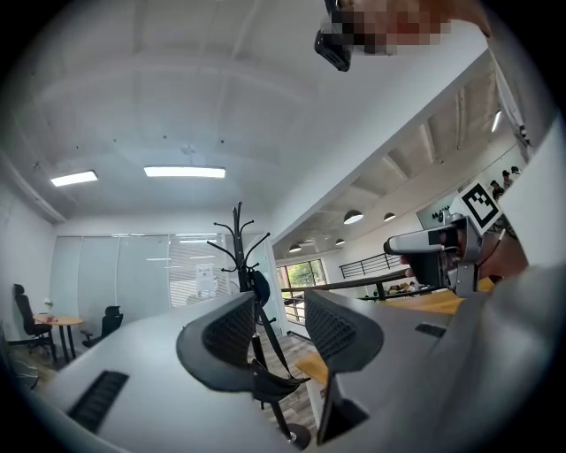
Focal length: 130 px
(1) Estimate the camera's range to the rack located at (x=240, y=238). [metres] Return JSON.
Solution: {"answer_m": 0.782}
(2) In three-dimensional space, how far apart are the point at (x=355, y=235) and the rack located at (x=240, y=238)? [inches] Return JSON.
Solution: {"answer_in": 291.4}
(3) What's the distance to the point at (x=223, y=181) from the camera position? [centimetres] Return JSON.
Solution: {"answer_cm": 290.6}
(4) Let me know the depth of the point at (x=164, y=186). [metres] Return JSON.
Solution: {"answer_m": 2.293}
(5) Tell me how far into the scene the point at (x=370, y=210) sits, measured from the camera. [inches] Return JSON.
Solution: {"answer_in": 226.3}
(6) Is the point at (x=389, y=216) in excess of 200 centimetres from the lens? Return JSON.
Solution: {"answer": true}
